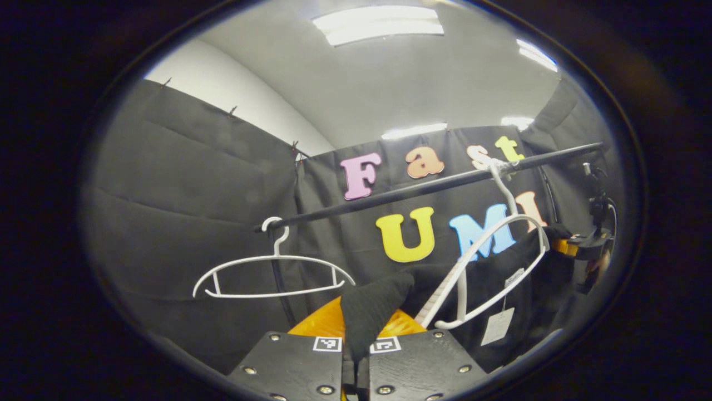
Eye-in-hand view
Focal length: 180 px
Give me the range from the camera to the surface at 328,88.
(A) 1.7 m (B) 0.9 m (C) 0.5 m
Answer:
A
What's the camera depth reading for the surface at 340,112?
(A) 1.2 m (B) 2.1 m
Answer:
B
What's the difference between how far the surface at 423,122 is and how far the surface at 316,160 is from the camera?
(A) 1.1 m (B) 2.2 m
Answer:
A
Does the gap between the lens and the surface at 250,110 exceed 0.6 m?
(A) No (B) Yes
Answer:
B
